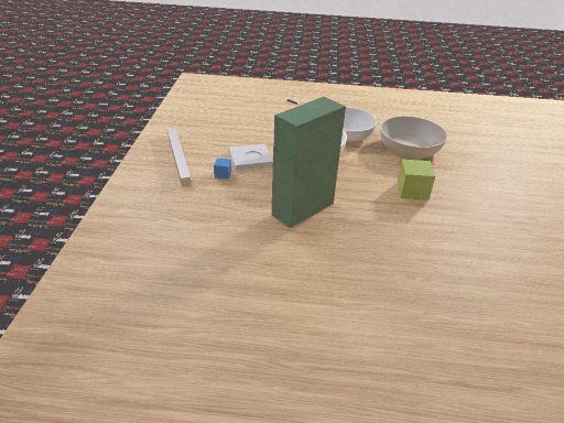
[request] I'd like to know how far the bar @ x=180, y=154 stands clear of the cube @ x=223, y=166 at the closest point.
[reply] 46 mm
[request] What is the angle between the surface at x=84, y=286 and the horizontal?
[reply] 0 deg
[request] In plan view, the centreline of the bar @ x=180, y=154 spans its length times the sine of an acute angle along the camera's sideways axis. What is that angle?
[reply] 19 deg
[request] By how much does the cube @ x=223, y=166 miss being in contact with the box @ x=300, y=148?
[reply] 135 mm
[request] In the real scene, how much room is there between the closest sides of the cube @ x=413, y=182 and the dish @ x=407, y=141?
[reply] 66 mm
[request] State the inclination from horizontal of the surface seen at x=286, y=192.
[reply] 89 deg
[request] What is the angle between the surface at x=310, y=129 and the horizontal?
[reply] 90 deg
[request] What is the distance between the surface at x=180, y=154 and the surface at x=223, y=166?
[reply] 102 mm
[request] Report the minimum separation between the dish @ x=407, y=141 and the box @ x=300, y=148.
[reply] 206 mm
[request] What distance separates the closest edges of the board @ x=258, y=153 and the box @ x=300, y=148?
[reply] 116 mm
